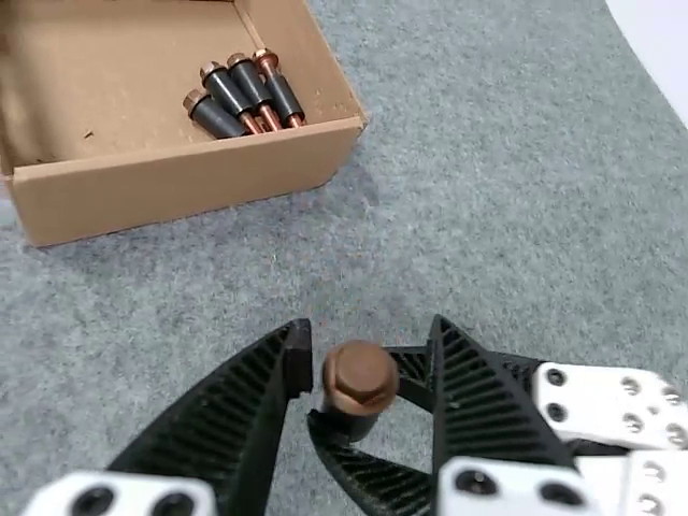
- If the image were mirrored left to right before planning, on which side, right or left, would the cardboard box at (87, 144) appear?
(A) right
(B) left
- A
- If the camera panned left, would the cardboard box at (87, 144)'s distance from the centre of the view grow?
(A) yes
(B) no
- B
